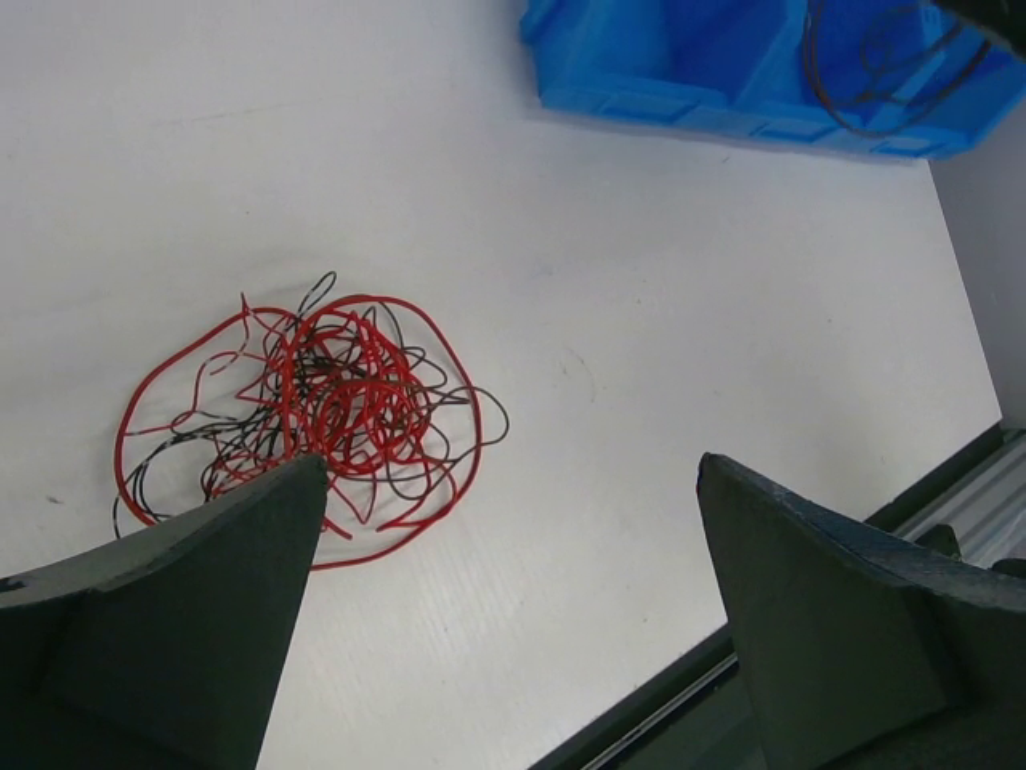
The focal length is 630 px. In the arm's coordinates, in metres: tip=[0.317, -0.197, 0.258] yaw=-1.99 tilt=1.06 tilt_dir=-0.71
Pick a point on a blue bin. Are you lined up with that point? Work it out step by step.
Blue bin: at (696, 64)
Going straight down, the gripper lands at: (326, 464)
Error right in the image ≈ 0.261 m
Error up in the image ≈ 0.304 m
Image right, in the arm's axes = (cos(yaw), sin(yaw)) = (cos(-1.99), sin(-1.99)) = (-0.407, -0.913)
Image up, in the arm's axes = (-sin(yaw), cos(yaw)) = (0.913, -0.407)
Move = error right × image right + error up × image up = 0.261 × (-0.407, -0.913) + 0.304 × (0.913, -0.407) = (0.171, -0.362) m
Target = tip + move = (0.317, -0.197) + (0.171, -0.362) = (0.488, -0.559) m
Length of the move = √(0.171² + (-0.362)²) = 0.400 m
Lined up (within 0.02 m)? 0.400 ≥ 0.02, so no
